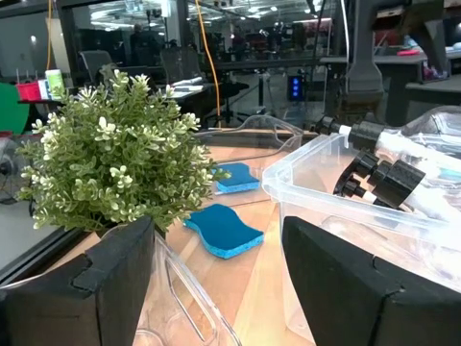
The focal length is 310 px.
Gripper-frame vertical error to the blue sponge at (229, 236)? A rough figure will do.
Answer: In tool coordinates, the vertical delta from the gripper's pointing axis to the blue sponge at (229, 236) is 158 mm down.
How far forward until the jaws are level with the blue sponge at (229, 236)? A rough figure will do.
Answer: Along the gripper's pointing direction, the blue sponge at (229, 236) lies ahead of the fingertips by 259 mm.
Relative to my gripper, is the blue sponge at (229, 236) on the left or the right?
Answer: To center on the blue sponge at (229, 236), the arm must translate right.
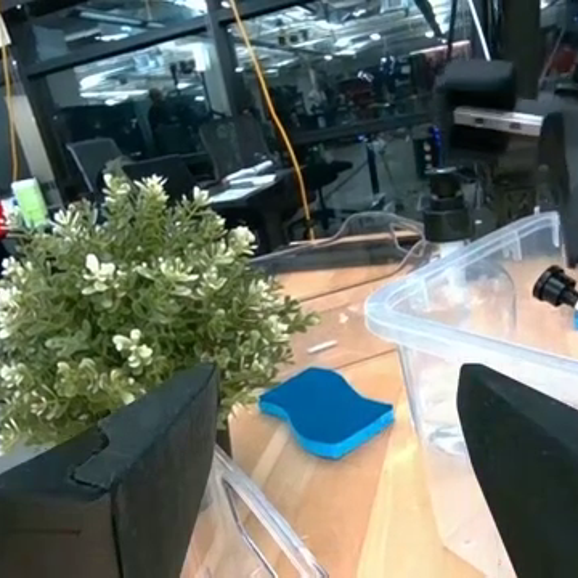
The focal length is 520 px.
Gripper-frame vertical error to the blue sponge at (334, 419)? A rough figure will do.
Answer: In tool coordinates, the vertical delta from the gripper's pointing axis to the blue sponge at (334, 419) is 176 mm down.
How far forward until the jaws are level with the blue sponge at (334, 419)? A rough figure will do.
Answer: Along the gripper's pointing direction, the blue sponge at (334, 419) lies ahead of the fingertips by 253 mm.
